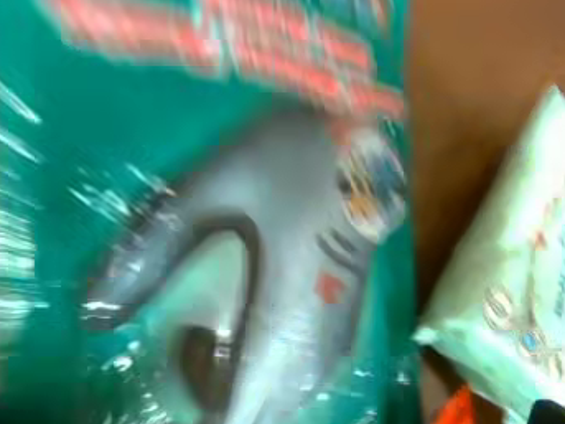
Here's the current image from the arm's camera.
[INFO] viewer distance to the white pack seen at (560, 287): 18 centimetres
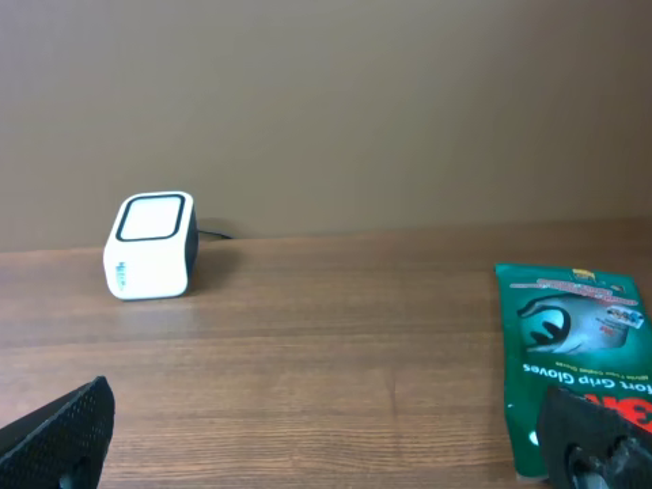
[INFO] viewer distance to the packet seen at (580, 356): 36 centimetres
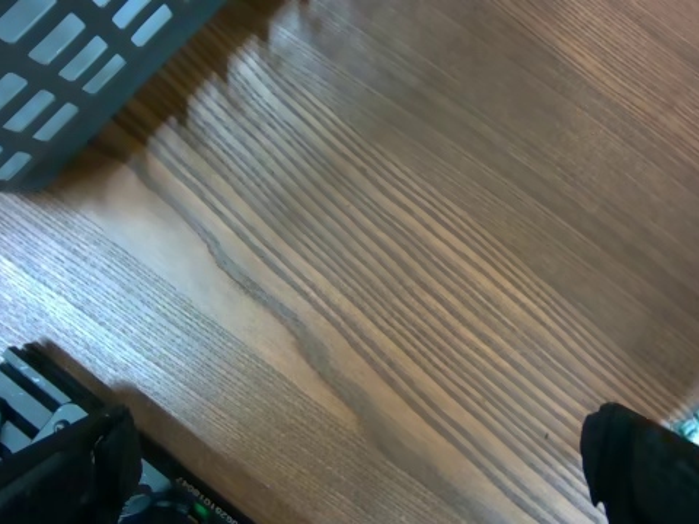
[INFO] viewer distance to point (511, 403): 29 centimetres
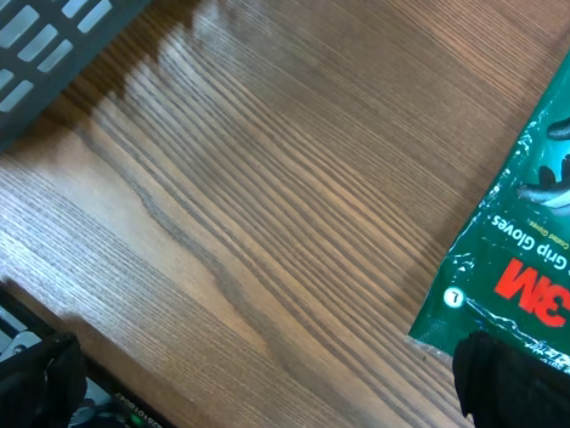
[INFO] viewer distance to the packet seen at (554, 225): 29 centimetres
